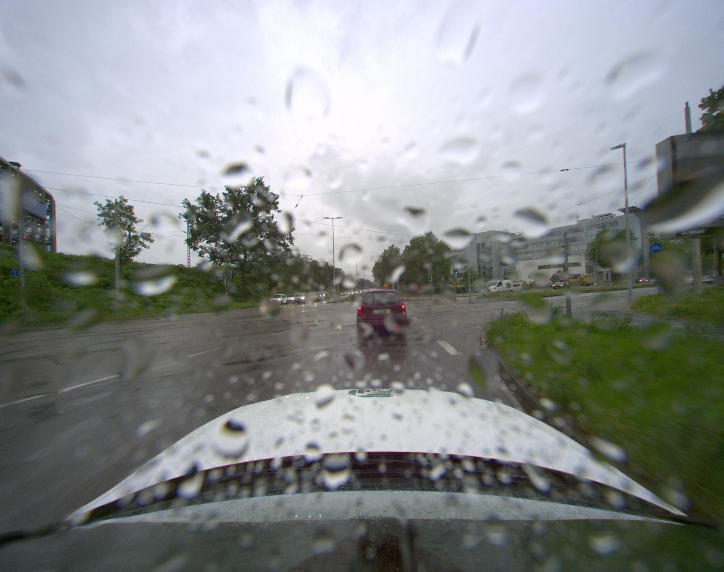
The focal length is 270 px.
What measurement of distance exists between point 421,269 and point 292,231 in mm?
33508

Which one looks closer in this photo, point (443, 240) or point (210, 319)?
point (210, 319)

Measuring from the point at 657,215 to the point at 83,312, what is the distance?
31.8 metres

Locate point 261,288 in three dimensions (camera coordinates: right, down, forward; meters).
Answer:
(-21.79, 0.48, 60.14)

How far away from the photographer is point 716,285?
57.6 ft

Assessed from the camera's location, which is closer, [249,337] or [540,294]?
[249,337]

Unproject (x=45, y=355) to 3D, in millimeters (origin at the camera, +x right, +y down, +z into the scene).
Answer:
(-8733, 1904, 7791)

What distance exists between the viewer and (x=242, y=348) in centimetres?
755

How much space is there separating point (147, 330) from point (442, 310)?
15054mm

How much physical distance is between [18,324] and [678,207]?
32.3 meters

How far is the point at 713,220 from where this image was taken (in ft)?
24.3

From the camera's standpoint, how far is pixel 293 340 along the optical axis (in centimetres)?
854

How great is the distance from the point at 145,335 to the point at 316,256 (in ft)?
76.4

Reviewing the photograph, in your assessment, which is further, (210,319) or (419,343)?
(210,319)

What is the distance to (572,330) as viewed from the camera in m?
5.75

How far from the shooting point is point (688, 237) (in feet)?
25.1

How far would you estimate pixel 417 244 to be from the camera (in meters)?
70.9

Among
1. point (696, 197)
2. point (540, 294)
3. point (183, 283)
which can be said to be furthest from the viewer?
point (183, 283)

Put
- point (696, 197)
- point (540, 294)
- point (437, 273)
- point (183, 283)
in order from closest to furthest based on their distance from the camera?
point (696, 197) < point (540, 294) < point (183, 283) < point (437, 273)

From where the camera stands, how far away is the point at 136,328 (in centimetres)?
1382

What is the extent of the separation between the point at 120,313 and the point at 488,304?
2800cm

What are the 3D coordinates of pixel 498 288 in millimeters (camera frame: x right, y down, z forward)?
(16775, 271, 33142)

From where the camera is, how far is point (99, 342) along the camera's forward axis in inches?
383
